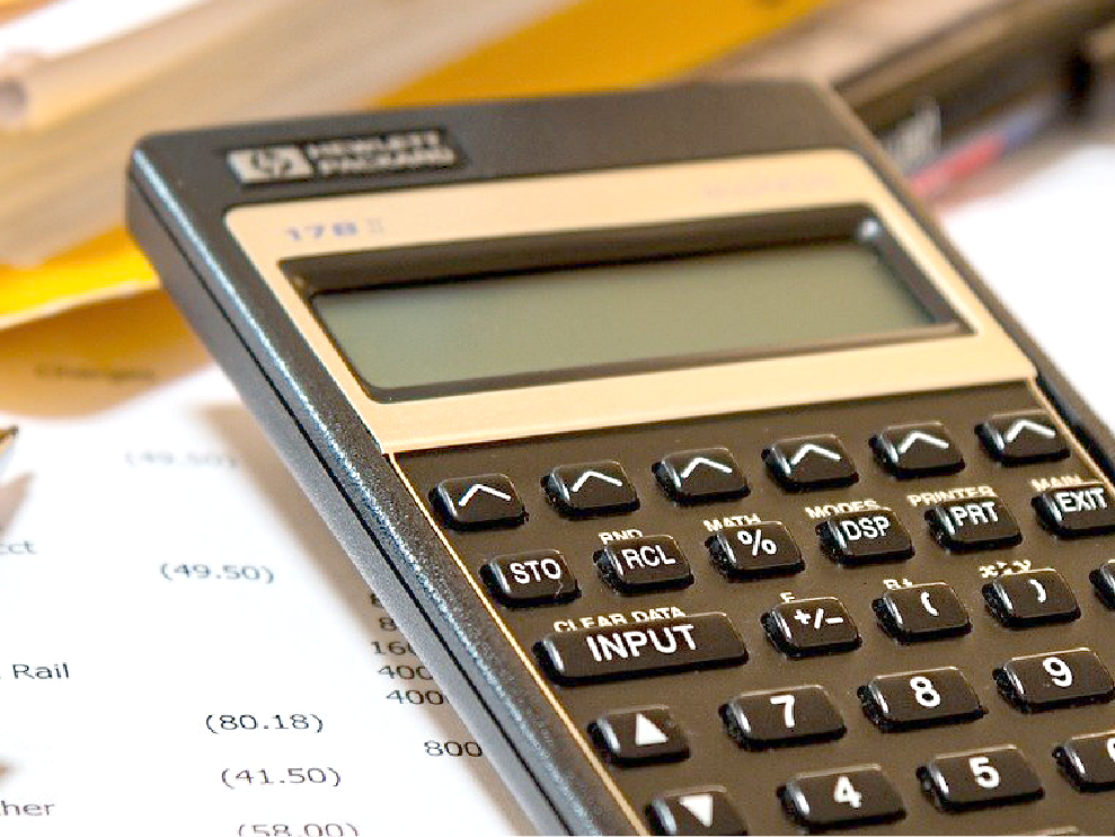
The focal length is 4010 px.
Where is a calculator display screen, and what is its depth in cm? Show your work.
Pixel: (620, 314)
Edges: (333, 342), (941, 308)
Apparent span = sqrt((941 - 333)^2 + (342 - 308)^2) = 609 px
Real span: about 6.1 cm
Depth = focal length * real span / apparent span = 4010 * 6.1 / 609 = 40.2 cm
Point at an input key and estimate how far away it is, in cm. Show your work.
Pixel: (640, 649)
Edges: (536, 660), (748, 643)
Apparent span = sqrt((748 - 536)^2 + (660 - 643)^2) = 213 px
Real span: about 1.9 cm
Depth = focal length * real span / apparent span = 4010 * 1.9 / 213 = 35.8 cm
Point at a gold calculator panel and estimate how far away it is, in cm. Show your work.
Pixel: (609, 212)
Edges: (259, 274), (1009, 336)
Apparent span = sqrt((1009 - 259)^2 + (336 - 274)^2) = 753 px
Real span: about 7.5 cm
Depth = focal length * real span / apparent span = 4010 * 7.5 / 753 = 39.9 cm
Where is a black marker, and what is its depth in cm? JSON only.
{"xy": [1037, 62], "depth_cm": 46.3}
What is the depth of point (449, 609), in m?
0.361
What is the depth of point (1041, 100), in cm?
46.6
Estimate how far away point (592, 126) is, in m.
0.417
